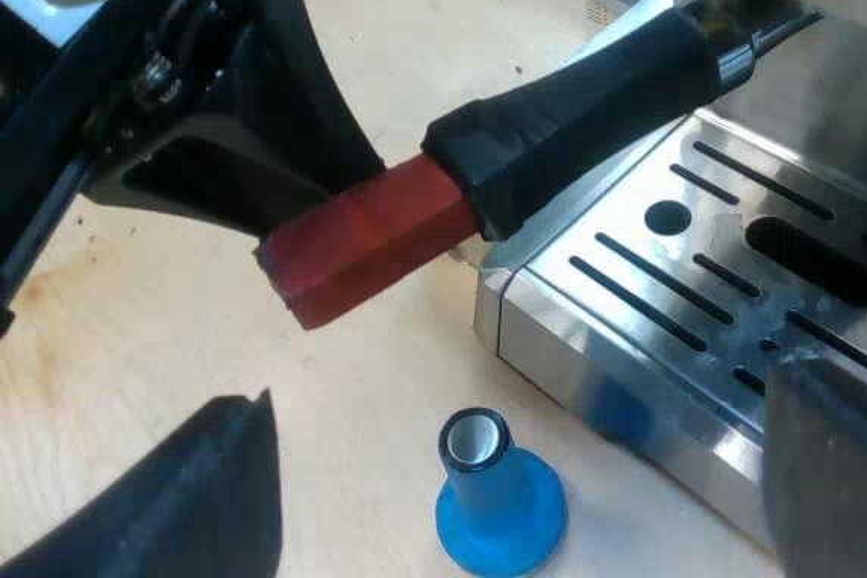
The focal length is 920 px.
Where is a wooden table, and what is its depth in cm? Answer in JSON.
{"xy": [181, 337], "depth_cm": 45.0}
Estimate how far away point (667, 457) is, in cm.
33.6
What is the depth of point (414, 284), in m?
0.447
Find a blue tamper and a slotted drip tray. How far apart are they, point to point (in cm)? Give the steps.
Blue tamper: pixel (493, 493), depth ≈ 31.9 cm
Slotted drip tray: pixel (790, 289), depth ≈ 34.5 cm
Gap across the image ≈ 13.0 cm
Depth gap = 34.5 - 31.9 = 2.6 cm
Straight-line distance = √(gap across the image² + depth gap²) = √(13.0² + 2.6²) = 13.3 cm
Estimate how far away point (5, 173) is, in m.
0.164
